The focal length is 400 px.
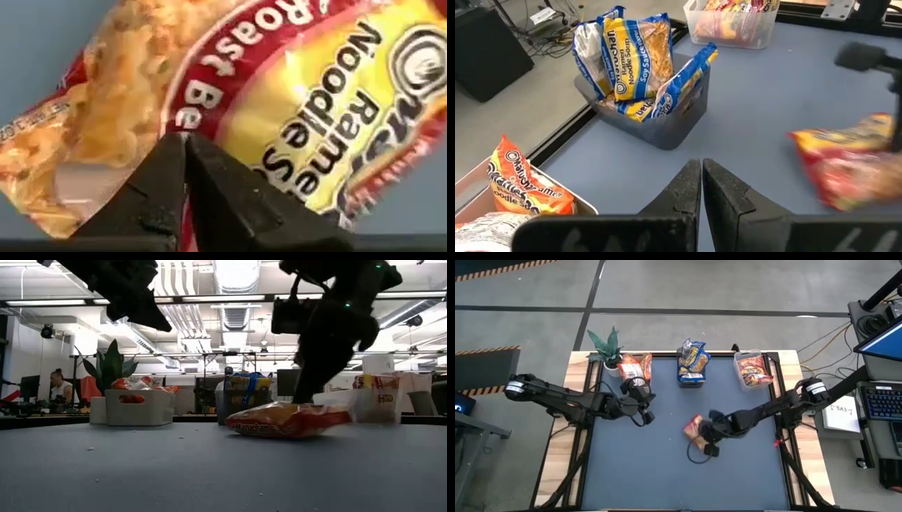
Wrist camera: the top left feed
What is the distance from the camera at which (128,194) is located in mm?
72

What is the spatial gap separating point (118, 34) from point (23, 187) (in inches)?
2.04

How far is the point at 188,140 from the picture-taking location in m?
0.103

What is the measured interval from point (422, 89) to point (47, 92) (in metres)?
0.122

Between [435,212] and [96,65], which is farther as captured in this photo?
[435,212]

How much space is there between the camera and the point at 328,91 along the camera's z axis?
116 millimetres

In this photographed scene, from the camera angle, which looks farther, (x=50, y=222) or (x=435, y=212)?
(x=435, y=212)

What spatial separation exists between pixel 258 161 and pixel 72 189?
5.1cm

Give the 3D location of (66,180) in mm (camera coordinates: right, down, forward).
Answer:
(-44, 15, 110)

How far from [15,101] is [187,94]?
73 mm

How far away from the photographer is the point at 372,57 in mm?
120

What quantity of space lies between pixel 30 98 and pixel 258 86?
85 mm

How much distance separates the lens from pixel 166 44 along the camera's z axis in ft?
0.358

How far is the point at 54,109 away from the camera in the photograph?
0.114 metres

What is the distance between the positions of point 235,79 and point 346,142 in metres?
0.035

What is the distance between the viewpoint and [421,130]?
12.9 cm

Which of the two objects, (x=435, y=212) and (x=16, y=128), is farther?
(x=435, y=212)

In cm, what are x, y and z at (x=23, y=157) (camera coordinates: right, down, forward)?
(-5.8, 0.9, 11.1)

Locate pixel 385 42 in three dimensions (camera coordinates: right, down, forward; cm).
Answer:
(4.5, -2.4, 12.2)

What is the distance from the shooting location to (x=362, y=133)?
0.394ft

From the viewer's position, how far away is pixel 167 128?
0.110 meters
